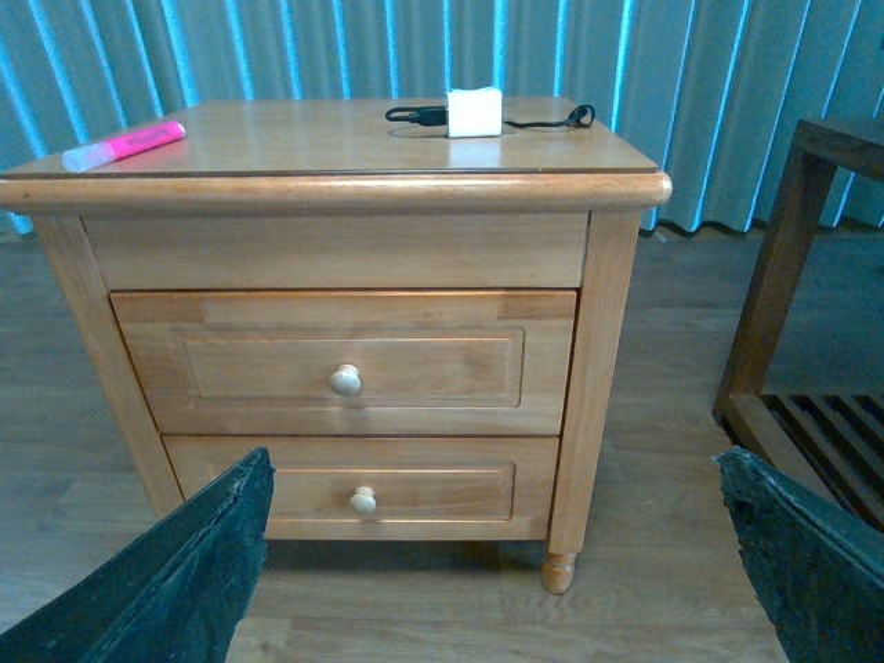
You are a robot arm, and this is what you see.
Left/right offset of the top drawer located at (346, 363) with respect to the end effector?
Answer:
9.0 centimeters to the left.
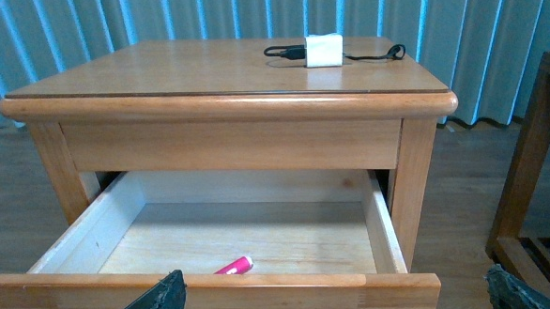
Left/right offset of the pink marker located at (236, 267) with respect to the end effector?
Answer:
8.2 centimeters to the left.
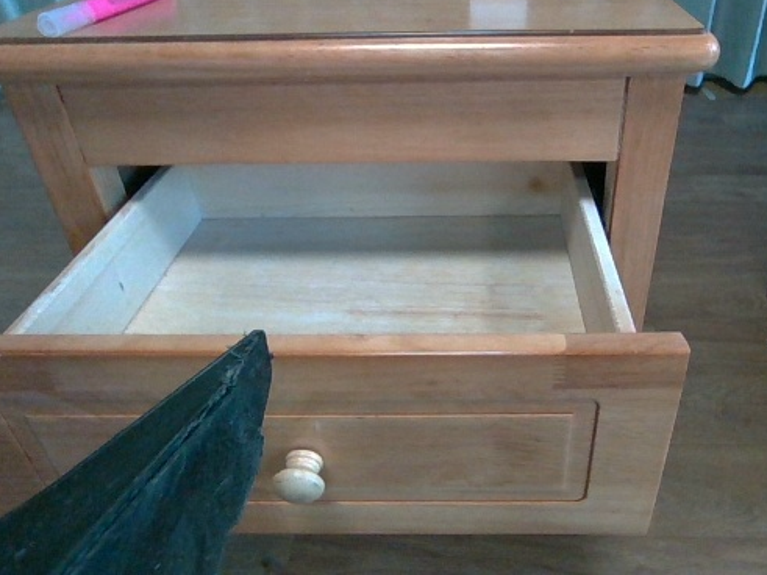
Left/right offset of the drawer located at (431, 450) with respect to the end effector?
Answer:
2.4 centimeters to the left.
